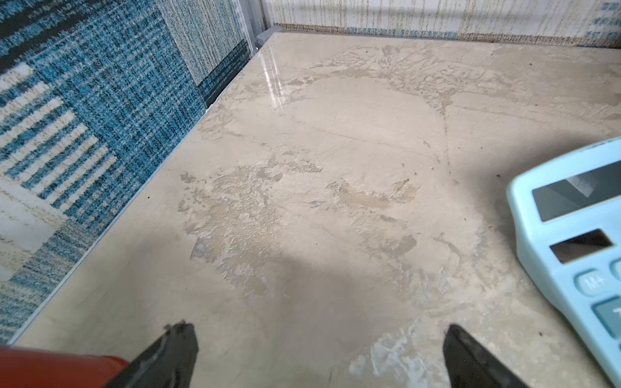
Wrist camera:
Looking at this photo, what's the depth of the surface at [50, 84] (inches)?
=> 8.9
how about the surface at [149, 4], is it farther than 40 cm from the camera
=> Nope.
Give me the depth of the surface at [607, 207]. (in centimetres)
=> 14.0
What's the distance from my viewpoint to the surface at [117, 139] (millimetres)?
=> 282
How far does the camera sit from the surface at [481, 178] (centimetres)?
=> 19.9
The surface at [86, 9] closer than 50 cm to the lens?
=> Yep.
